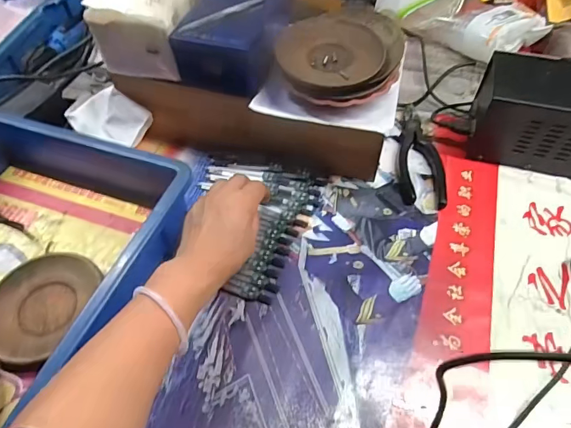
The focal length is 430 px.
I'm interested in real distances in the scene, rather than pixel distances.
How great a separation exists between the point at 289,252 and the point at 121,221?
0.644 ft

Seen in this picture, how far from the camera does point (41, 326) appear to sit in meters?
0.421

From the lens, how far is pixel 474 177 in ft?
1.724

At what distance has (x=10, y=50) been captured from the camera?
59.3 cm

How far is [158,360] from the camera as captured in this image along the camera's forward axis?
1.041 feet

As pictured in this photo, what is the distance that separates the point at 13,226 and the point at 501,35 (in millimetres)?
663

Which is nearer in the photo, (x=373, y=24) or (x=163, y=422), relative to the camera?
(x=163, y=422)

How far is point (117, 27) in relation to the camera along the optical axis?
1.489 feet

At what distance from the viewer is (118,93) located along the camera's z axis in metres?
0.537

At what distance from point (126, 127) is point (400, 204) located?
356 millimetres

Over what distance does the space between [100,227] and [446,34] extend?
56.5 centimetres

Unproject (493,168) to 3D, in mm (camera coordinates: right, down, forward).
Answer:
(263, -58, 532)

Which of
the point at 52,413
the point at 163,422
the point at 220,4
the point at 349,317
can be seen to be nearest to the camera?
the point at 52,413

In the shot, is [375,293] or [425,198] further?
[425,198]

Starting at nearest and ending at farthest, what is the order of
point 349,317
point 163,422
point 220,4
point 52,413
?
point 52,413 < point 163,422 < point 349,317 < point 220,4

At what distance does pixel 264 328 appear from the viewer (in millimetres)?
427

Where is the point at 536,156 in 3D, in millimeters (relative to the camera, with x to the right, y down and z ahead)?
(302, -69, 506)

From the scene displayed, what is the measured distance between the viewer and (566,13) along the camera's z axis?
0.628m

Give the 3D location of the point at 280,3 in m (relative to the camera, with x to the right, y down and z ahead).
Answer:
(-0.006, -0.244, 0.494)

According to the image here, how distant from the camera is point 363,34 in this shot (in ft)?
1.543

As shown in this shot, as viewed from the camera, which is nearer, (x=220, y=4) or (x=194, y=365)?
(x=194, y=365)

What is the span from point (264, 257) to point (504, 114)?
1.046 feet

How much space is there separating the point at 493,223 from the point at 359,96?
218 millimetres
